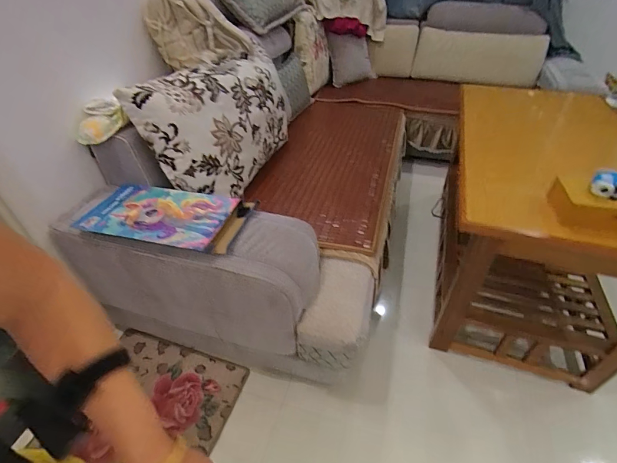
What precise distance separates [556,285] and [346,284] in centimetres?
88.3

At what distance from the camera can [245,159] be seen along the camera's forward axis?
55.52 inches

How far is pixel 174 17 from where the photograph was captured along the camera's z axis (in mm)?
1370

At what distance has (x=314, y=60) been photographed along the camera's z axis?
2.350 metres

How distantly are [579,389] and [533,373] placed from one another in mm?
153

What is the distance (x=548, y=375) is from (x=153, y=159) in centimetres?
164.0

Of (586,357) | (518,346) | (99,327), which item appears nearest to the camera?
(99,327)

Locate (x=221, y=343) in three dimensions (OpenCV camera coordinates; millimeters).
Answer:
(-320, 411, 1210)

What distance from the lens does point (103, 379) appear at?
0.329 metres

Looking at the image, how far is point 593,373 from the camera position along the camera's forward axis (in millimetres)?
1160

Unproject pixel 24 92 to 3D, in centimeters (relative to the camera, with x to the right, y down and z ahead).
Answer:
(-92.0, -44.9, 107.1)

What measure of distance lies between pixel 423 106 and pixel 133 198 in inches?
80.82

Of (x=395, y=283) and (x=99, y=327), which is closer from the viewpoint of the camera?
(x=99, y=327)

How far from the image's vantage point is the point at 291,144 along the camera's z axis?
2.078 m

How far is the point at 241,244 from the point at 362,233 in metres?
0.528

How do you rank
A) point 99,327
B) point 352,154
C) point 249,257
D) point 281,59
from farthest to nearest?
point 281,59, point 352,154, point 249,257, point 99,327

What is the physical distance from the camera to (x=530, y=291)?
1.302m

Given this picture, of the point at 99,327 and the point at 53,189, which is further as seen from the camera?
the point at 53,189

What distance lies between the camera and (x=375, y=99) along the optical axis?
7.810ft

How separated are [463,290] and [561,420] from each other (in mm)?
684

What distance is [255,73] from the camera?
58.93 inches

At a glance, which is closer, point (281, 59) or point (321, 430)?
point (321, 430)

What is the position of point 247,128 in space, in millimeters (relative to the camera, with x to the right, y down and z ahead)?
(-262, -444, 1422)
